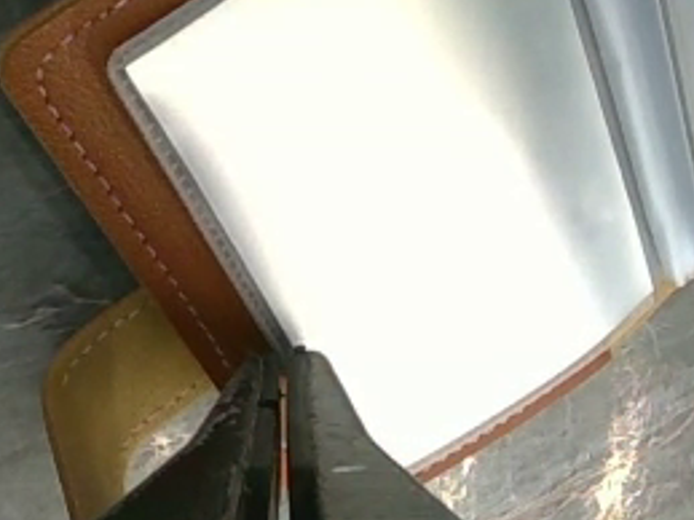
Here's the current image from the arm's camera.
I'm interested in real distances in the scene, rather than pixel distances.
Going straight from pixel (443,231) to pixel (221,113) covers 4cm.
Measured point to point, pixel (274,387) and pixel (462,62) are 5cm apart.
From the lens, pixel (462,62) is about 14cm away.
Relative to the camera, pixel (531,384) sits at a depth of 18cm.
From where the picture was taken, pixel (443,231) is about 15cm away.
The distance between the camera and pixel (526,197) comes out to 16cm.
